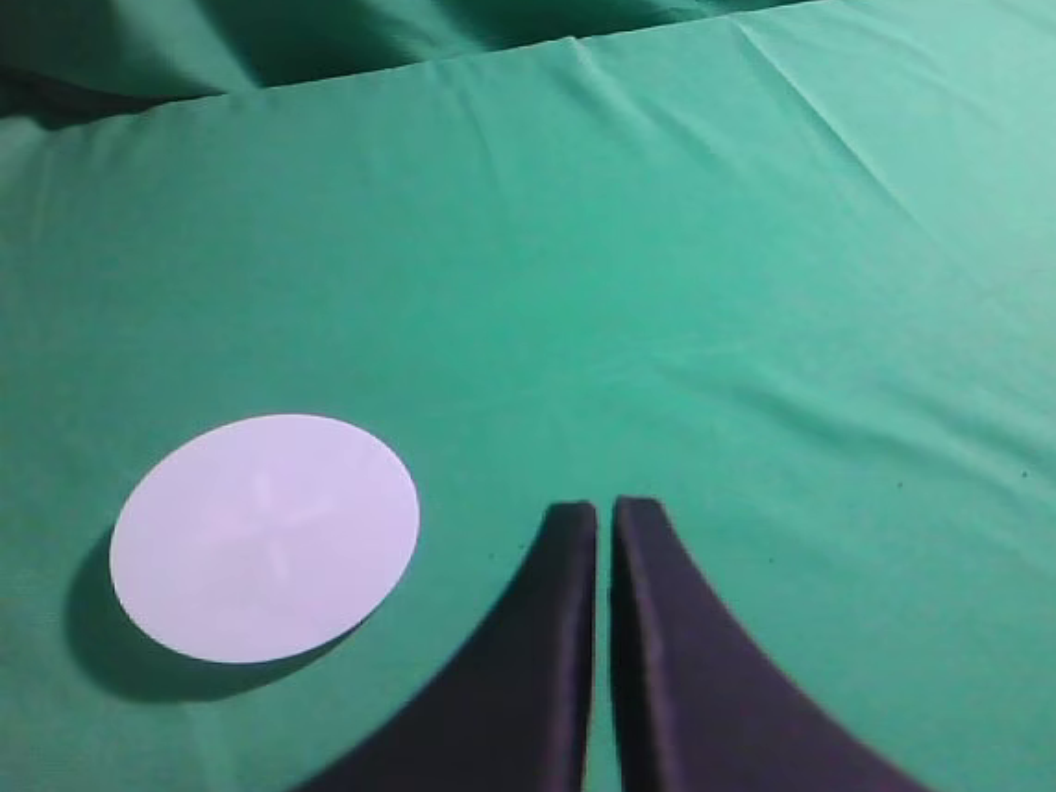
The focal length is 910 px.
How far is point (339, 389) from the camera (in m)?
0.441
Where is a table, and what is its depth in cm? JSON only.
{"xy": [777, 250], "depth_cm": 50.7}
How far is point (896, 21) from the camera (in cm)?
70.4
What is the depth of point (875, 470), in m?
0.391
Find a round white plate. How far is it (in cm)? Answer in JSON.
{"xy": [265, 537], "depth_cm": 37.1}
